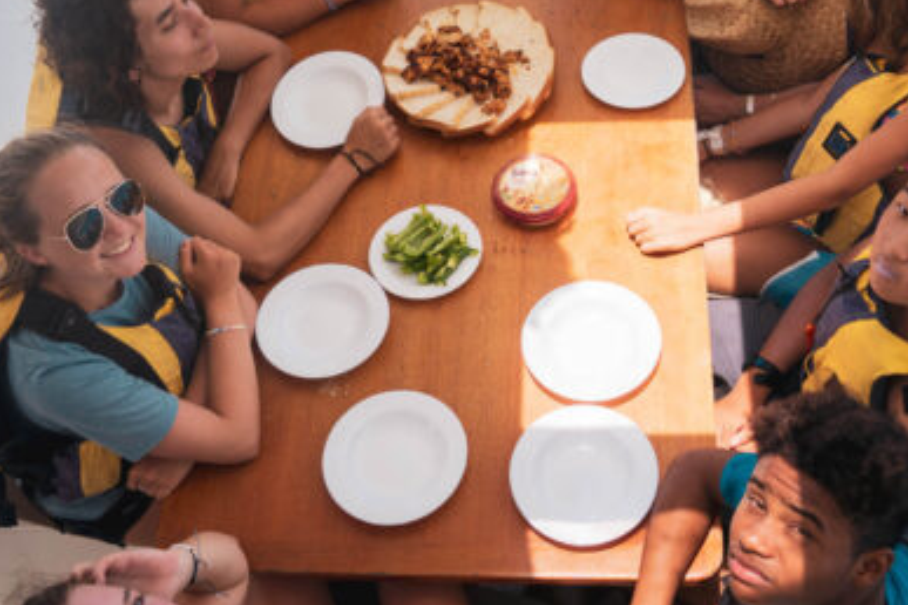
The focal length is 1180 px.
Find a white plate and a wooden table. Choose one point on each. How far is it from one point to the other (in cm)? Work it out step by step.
White plate: pixel (395, 458), depth ~ 198.3 cm
Wooden table: pixel (505, 275), depth ~ 219.9 cm
Difference in the image plane ~ 35.3 cm
Depth difference = 219.9 - 198.3 = 21.6 cm
Distance = sqrt(difference in the image plane**2 + depth difference**2) = sqrt(35.3**2 + 21.6**2) = 41.4 cm
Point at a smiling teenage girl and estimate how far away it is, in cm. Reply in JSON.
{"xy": [904, 71], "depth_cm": 235.9}
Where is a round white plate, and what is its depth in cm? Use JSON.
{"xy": [583, 474], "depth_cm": 194.7}
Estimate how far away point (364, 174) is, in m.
2.364
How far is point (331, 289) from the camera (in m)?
2.203
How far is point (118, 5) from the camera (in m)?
2.179
